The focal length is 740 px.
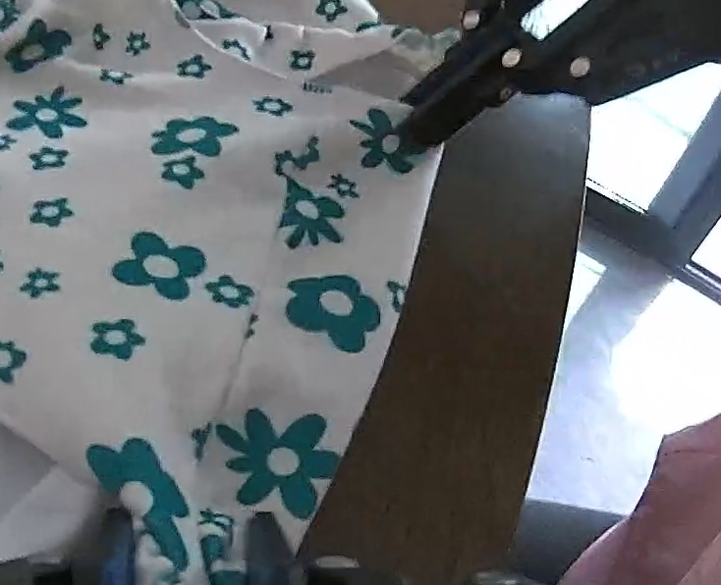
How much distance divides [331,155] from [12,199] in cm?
11.1

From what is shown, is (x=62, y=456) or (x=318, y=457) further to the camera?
(x=318, y=457)

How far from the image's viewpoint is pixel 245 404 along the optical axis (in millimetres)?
188

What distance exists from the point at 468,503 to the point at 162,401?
90 mm

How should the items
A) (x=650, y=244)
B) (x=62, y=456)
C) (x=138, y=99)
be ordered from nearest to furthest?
(x=62, y=456) < (x=138, y=99) < (x=650, y=244)

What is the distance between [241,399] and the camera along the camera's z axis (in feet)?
0.618

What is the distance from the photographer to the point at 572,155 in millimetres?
328

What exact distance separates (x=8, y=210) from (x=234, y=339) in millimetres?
85

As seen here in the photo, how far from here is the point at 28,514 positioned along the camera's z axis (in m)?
0.155

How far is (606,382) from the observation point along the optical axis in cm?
128.1

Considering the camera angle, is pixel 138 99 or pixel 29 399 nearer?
pixel 29 399

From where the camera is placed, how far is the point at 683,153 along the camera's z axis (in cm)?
144.6

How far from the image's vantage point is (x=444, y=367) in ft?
0.749

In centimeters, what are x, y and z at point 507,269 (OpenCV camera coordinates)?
(5.4, -0.9, 26.5)

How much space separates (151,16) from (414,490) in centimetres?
21.8

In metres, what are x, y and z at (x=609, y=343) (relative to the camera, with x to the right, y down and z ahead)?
(0.483, 0.088, 1.345)

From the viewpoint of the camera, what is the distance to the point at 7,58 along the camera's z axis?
0.259m

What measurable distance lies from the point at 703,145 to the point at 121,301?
58.78 inches

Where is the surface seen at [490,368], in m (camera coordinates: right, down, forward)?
(0.043, 0.024, 0.234)

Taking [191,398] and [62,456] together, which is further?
[191,398]

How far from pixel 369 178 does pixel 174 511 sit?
14.2 cm

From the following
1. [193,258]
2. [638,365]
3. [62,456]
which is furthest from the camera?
[638,365]

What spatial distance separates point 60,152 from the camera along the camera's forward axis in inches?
9.10
